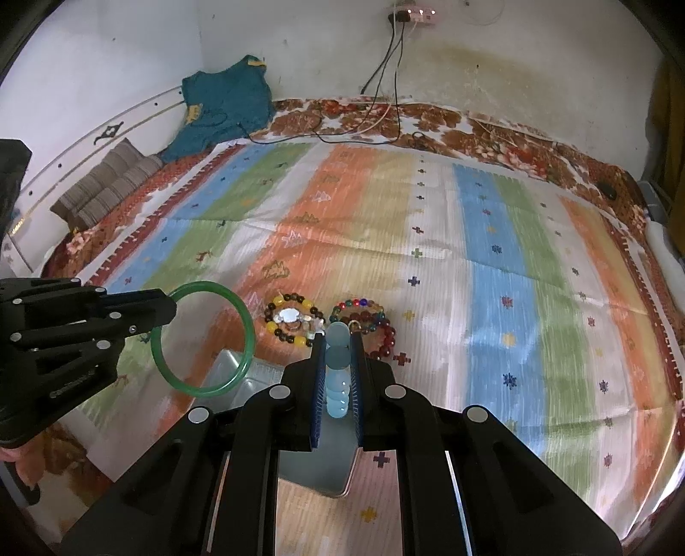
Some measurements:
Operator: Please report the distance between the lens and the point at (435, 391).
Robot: The camera is 24.5 cm from the point at (435, 391).
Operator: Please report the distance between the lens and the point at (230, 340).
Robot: The camera is 28.7 cm from the point at (230, 340).
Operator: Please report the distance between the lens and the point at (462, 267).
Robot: The camera is 35.8 cm from the point at (462, 267).
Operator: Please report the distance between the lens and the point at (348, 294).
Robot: The camera is 33.9 cm from the point at (348, 294).
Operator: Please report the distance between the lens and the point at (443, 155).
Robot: The camera is 63.0 cm from the point at (443, 155).
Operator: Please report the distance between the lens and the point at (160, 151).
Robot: The camera is 74.4 cm from the point at (160, 151).
